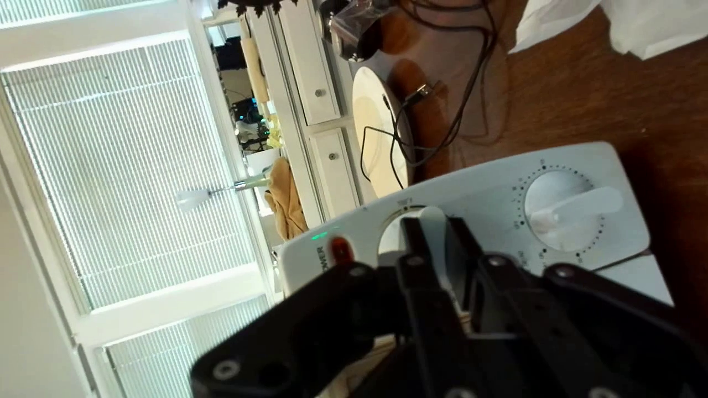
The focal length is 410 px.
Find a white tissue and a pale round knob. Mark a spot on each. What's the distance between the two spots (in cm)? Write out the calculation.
White tissue: at (657, 25), depth ~ 17.1 cm
Pale round knob: at (566, 205), depth ~ 18.1 cm
Difference across the image ~ 8.3 cm
Depth difference = 18.1 - 17.1 = 1.0 cm
Total distance = sqrt(difference across the image**2 + depth difference**2) = sqrt(8.3**2 + 1.0**2) = 8.4 cm
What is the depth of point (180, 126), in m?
1.936
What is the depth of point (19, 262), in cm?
179.3
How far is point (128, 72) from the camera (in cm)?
186.6
